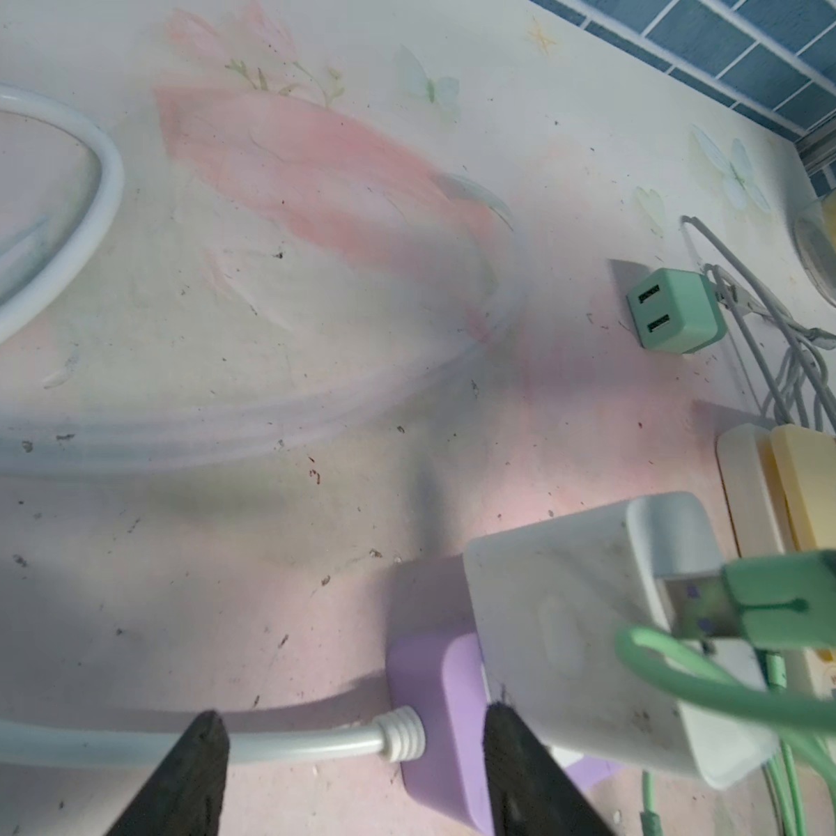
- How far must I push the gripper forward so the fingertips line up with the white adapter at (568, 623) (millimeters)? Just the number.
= 19
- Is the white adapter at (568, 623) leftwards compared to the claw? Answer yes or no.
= No
